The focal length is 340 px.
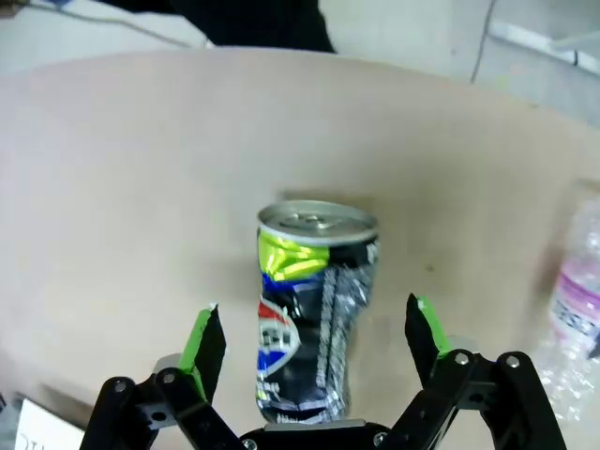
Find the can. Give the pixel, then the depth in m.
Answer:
[314,310], 0.128 m

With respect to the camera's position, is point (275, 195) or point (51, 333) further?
point (51, 333)

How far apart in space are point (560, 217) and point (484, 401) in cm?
10.5

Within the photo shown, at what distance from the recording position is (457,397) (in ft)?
0.26

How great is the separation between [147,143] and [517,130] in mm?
184

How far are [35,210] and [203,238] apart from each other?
0.15m

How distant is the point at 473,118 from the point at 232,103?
11.1 cm

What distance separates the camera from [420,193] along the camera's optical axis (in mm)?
147

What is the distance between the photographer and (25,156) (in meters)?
0.19

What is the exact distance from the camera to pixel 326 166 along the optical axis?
0.15m

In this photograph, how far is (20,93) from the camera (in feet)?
0.57

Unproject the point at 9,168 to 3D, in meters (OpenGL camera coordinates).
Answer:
(-0.222, 0.052, -0.195)

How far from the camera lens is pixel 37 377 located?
10.57 inches

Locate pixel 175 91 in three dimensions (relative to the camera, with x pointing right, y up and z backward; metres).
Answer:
(-0.059, 0.072, -0.154)

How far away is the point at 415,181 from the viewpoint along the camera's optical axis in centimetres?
14.6

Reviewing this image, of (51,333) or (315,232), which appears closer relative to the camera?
(315,232)

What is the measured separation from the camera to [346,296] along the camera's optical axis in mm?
129
